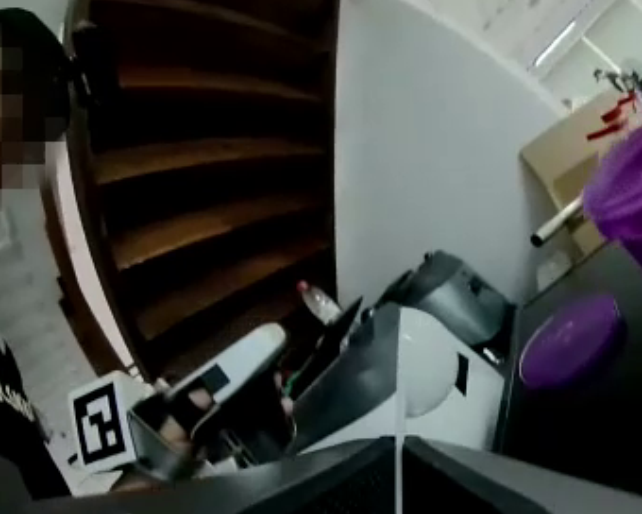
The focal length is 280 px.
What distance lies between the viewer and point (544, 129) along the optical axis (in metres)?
1.00

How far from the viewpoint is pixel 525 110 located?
1.06m

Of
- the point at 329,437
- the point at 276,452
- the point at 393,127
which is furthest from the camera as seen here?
the point at 393,127

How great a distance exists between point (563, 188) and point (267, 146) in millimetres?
1351

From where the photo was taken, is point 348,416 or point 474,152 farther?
point 474,152

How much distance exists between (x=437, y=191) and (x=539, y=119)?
2.001 ft

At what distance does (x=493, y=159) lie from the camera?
120.9cm

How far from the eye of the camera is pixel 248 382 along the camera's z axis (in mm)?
208

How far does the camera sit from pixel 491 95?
113.3 centimetres

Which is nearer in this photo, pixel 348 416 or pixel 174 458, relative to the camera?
pixel 174 458

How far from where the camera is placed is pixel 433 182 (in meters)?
1.40

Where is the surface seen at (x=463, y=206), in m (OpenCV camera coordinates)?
(0.716, -0.279, 1.354)

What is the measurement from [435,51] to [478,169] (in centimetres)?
63.1

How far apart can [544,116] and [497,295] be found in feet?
2.83

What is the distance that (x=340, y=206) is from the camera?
1718 mm

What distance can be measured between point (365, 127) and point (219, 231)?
2.971 ft

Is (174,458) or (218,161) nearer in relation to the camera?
(174,458)

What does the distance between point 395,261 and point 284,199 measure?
713 millimetres

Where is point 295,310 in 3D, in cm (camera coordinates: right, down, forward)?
(-15.4, 30.8, 168.0)

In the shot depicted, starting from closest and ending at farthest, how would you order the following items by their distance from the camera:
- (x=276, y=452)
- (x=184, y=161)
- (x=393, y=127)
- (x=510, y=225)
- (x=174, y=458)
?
(x=174, y=458)
(x=276, y=452)
(x=184, y=161)
(x=510, y=225)
(x=393, y=127)

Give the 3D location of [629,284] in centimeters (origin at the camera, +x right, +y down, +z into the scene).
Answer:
(38.7, 2.0, 22.9)

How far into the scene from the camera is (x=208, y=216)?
126.7cm

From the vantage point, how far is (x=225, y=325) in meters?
1.41
